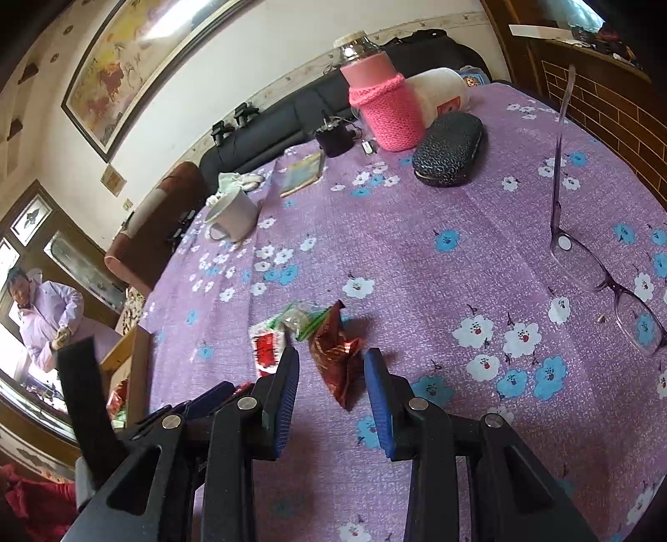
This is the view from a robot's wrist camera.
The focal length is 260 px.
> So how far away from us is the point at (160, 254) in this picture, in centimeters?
around 129.5 centimeters
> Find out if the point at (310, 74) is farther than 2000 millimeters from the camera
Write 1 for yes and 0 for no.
0
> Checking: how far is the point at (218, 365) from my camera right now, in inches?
around 9.9 inches
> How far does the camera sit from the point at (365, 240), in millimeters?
around 245 millimeters
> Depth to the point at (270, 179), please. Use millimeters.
around 485 millimeters
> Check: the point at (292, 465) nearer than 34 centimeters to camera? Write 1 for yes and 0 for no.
1
